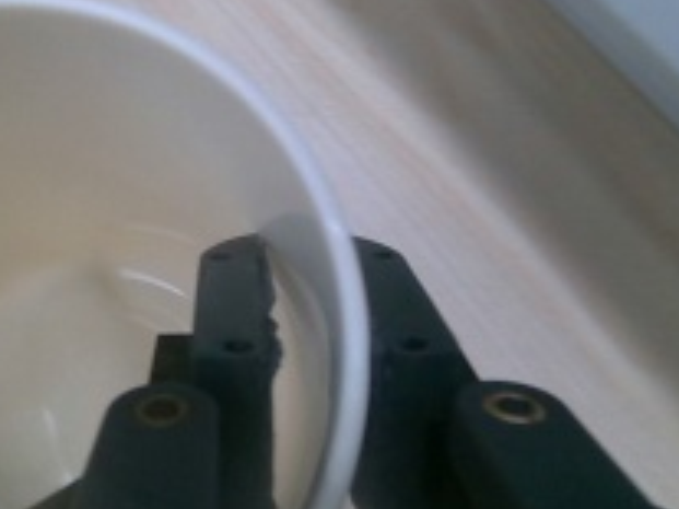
please estimate depth for the point at x=27, y=244
Reply in plain English.
=> It's roughly 161 millimeters from the lens.
please estimate depth for the point at x=457, y=234
Reply in plain English.
=> It's roughly 176 millimeters from the lens.
please estimate depth for the point at x=542, y=155
Reply in plain English.
=> It's roughly 186 millimeters from the lens.
